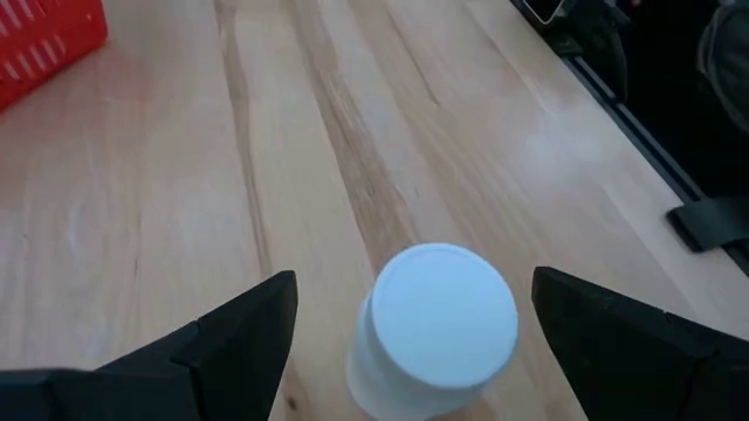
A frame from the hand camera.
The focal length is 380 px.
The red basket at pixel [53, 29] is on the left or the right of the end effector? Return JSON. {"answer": "left"}
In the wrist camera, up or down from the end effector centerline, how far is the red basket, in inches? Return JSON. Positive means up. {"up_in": 3.1}
